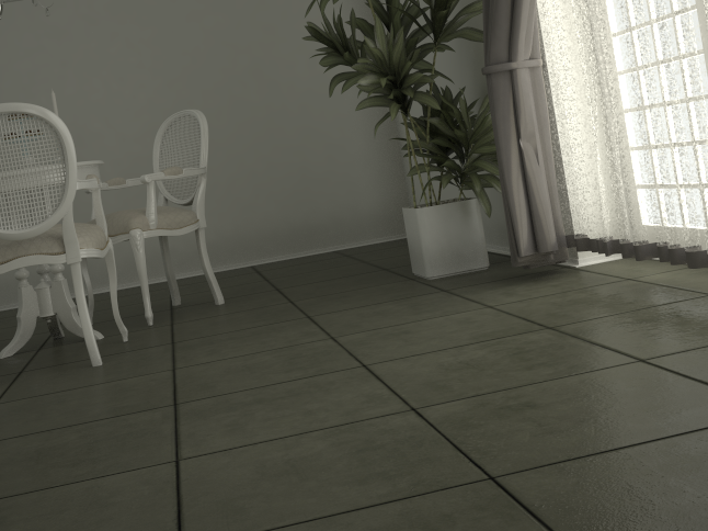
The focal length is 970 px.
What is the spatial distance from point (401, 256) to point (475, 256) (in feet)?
4.32

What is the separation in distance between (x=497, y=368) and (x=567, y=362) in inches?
7.6

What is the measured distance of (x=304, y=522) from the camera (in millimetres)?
1807

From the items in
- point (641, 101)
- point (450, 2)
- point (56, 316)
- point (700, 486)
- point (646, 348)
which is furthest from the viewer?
point (56, 316)

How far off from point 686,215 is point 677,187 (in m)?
0.10

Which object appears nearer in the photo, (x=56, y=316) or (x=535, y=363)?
(x=535, y=363)

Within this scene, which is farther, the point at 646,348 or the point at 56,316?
the point at 56,316

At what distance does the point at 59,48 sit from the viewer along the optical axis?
676 cm

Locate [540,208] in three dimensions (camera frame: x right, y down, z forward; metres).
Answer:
(0.80, -0.24, 4.13)

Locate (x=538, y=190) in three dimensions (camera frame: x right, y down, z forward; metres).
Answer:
(0.79, -0.32, 4.13)

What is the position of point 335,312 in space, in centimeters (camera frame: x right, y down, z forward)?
(-8, 20, 423)

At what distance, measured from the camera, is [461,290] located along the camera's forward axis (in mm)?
4266

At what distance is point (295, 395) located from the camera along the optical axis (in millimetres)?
2807

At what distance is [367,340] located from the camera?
11.3 feet

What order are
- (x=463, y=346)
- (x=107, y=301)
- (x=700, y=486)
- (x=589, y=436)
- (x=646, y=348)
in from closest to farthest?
(x=700, y=486) → (x=589, y=436) → (x=646, y=348) → (x=463, y=346) → (x=107, y=301)

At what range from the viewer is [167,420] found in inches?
109

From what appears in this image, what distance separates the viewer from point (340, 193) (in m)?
7.22

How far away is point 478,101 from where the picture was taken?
17.5 feet

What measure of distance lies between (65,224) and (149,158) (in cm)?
321

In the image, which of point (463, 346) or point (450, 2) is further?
point (450, 2)

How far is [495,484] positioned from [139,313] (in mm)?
3801

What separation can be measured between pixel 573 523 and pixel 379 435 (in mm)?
736

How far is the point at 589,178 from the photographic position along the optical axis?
12.9 feet
